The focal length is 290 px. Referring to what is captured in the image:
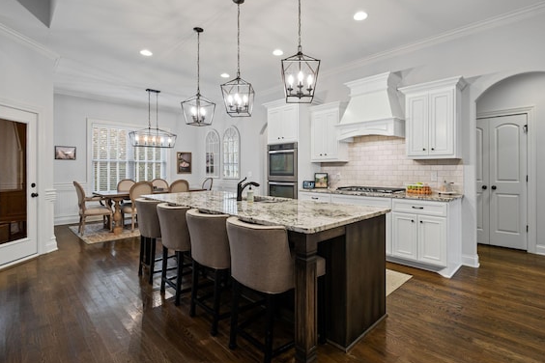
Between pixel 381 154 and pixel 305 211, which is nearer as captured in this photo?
pixel 305 211

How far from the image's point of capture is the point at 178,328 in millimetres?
2443

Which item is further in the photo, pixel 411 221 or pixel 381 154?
pixel 381 154

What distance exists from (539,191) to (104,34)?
21.6 feet

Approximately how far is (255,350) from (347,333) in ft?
2.20

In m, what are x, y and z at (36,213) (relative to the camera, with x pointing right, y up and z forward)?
(-3.45, -0.47, 4.43)

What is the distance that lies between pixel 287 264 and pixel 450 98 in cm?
312

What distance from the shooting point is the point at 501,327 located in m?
2.31

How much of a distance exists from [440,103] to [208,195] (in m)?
3.24

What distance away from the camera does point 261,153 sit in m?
6.77

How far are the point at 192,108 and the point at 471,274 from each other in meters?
4.07

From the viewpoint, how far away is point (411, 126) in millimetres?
3936

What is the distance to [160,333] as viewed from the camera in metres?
2.38

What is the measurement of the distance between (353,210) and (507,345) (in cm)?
145

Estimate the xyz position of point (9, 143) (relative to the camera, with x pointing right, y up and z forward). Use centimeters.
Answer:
(-356, 52, 408)

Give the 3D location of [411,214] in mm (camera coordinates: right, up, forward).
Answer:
(1762, -420, 3633)

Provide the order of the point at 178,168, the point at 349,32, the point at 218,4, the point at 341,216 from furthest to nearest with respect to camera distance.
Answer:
the point at 178,168 > the point at 349,32 > the point at 218,4 > the point at 341,216

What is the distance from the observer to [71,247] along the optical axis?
16.0 ft

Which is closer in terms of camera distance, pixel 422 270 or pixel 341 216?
pixel 341 216

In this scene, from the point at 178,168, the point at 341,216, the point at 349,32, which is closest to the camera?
the point at 341,216

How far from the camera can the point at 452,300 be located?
2.81 meters

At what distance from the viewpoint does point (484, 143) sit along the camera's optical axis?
4.64 metres

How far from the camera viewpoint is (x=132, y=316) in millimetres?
2654
